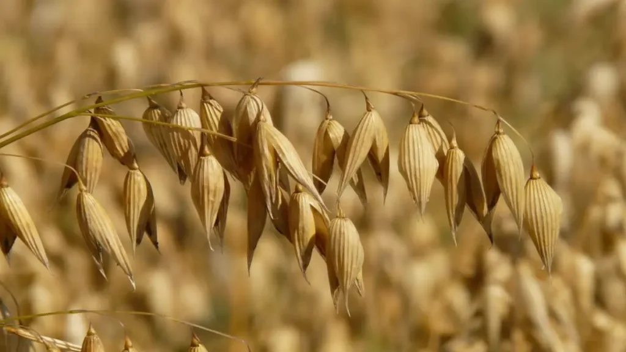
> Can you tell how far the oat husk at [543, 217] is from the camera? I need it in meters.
0.270 m.
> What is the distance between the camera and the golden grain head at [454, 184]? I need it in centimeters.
26.9 cm.
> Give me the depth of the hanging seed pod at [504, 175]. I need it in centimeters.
26.8 cm.
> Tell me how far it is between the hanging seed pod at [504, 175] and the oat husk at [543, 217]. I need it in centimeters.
1.2 cm.
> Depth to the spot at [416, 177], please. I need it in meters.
0.267 m.
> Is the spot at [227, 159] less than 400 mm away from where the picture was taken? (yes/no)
Yes.
